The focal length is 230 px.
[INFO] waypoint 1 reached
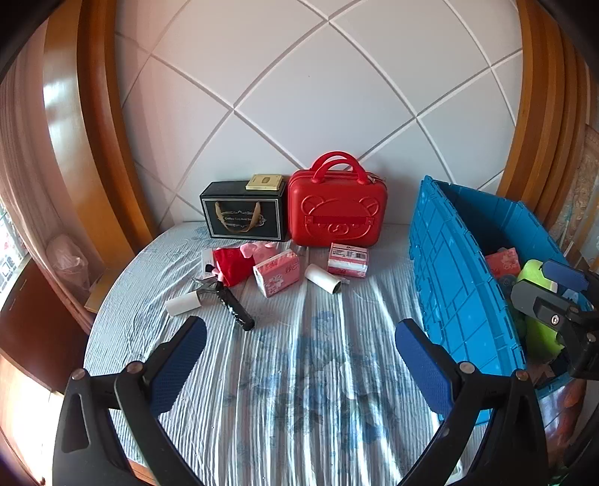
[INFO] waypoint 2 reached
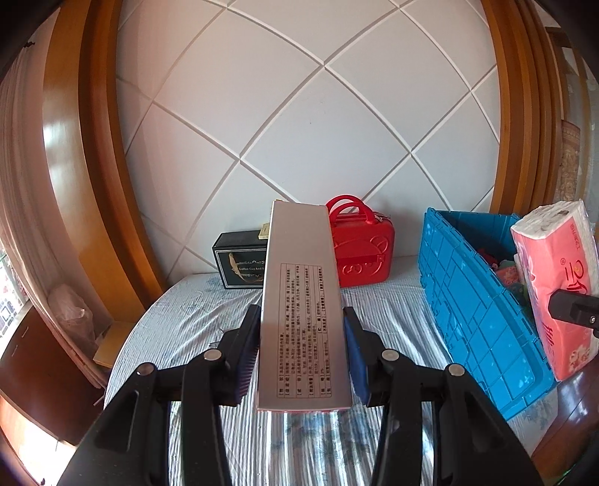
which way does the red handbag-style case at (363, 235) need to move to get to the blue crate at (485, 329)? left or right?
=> right
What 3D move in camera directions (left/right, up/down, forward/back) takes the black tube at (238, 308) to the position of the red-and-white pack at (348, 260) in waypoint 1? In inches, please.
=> right by 11.5, up by 4.6, forward by 3.8
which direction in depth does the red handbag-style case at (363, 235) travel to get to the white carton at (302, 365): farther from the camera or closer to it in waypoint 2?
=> closer
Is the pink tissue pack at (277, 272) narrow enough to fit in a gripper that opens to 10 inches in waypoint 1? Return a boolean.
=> True
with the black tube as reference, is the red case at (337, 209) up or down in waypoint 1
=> up
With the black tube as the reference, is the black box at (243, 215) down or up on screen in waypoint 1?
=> up
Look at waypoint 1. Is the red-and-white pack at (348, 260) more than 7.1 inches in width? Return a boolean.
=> False
